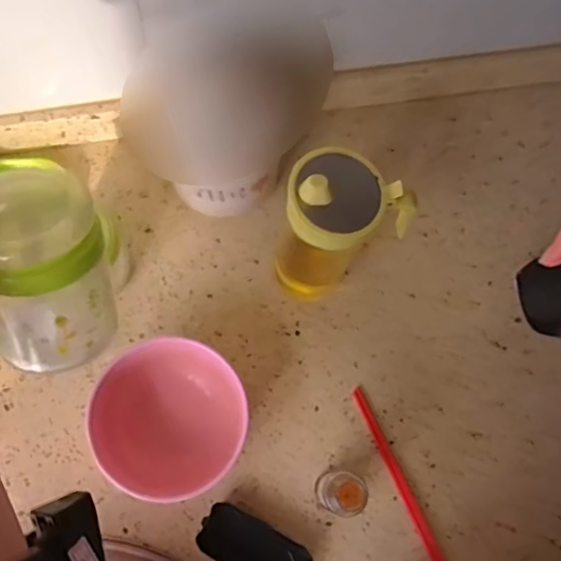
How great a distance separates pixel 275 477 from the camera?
55.9 centimetres

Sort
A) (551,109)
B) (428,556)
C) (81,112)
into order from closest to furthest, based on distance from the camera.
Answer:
(428,556) → (81,112) → (551,109)

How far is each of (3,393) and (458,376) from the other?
0.50 metres

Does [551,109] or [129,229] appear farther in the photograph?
[551,109]

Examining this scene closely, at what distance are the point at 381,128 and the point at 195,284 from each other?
31.0cm

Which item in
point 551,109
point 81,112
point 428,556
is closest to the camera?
point 428,556

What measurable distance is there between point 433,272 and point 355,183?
23.7 cm

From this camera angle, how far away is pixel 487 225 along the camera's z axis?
68.3 cm

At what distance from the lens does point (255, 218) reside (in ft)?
2.13

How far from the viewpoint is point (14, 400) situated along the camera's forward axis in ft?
1.82

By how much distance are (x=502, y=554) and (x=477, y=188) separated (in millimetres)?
420

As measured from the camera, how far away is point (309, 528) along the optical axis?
21.49 inches

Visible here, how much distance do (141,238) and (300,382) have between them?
9.80 inches

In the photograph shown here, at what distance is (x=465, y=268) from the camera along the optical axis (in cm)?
65.7

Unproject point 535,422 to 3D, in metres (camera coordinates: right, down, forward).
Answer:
(0.279, 0.157, 0.607)

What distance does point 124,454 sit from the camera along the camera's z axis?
0.52 metres

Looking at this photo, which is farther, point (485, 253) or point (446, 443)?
point (485, 253)

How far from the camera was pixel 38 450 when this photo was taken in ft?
1.78

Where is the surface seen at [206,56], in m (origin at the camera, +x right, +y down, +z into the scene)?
(-0.078, -0.231, 0.566)

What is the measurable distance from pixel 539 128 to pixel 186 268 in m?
0.48

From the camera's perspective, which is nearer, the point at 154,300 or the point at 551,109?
the point at 154,300

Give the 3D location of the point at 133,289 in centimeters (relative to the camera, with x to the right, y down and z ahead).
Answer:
(-16.9, 1.1, 60.7)

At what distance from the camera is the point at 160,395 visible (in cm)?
53.2
